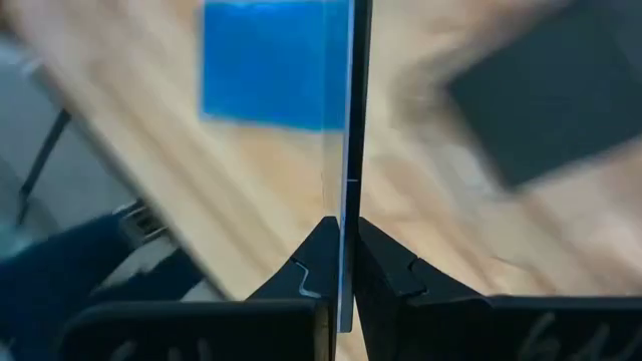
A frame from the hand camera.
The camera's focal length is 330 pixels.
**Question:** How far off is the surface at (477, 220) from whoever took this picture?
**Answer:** 0.349 m

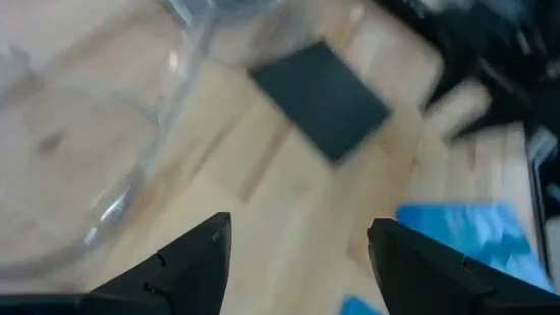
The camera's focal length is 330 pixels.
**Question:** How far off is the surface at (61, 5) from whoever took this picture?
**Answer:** 0.296 m

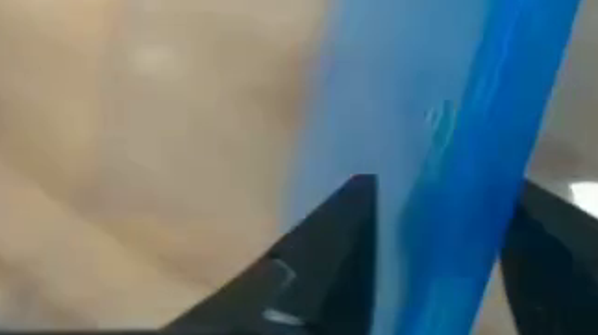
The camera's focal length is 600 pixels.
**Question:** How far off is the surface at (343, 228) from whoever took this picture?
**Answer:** 0.084 m

